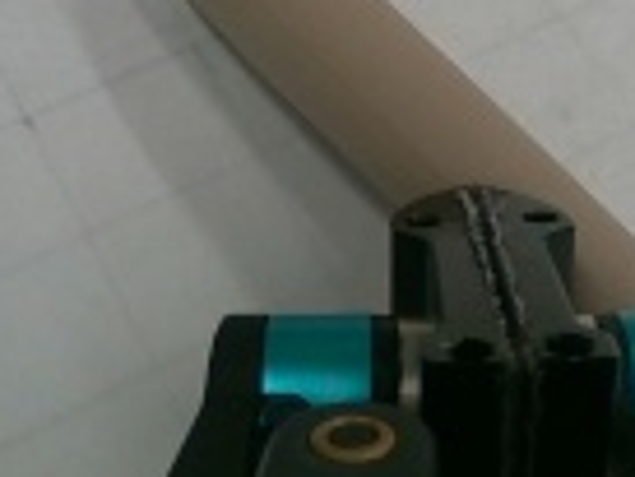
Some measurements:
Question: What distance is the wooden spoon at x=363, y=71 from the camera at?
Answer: Around 4.3 in.

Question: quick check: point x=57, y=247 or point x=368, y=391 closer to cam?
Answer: Point x=368, y=391.

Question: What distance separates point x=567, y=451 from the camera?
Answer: Around 2.9 in.

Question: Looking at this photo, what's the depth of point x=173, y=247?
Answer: Around 5.0 in.

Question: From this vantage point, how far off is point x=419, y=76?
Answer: Around 4.3 in.

